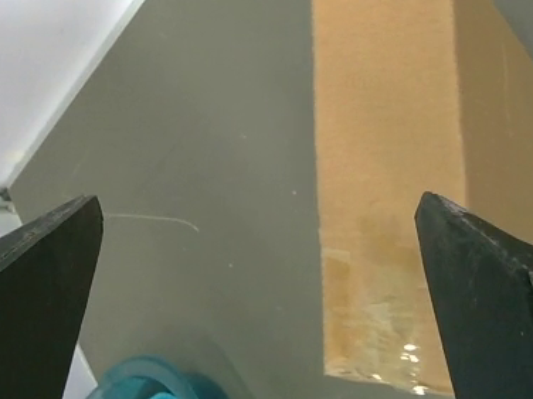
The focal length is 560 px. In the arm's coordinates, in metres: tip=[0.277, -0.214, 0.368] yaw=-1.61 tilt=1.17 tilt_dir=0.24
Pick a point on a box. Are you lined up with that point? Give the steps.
Box: at (433, 96)
Going straight down, the gripper lands at: (377, 227)
Offset right in the picture ~ 0.026 m
Offset up in the picture ~ 0.049 m
Picture right, in the arm's axes = (cos(yaw), sin(yaw)) = (cos(-1.61), sin(-1.61)) = (-0.039, -0.999)
Picture up, in the arm's axes = (-sin(yaw), cos(yaw)) = (0.999, -0.039)
Move = offset right * picture right + offset up * picture up = 0.026 * (-0.039, -0.999) + 0.049 * (0.999, -0.039) = (0.048, -0.028) m
Goal = tip + move = (0.277, -0.214) + (0.048, -0.028) = (0.325, -0.242) m
Length of the move = sqrt(0.048**2 + (-0.028)**2) = 0.056 m
Lined up (within 0.02 m)? 0.056 >= 0.02, so no
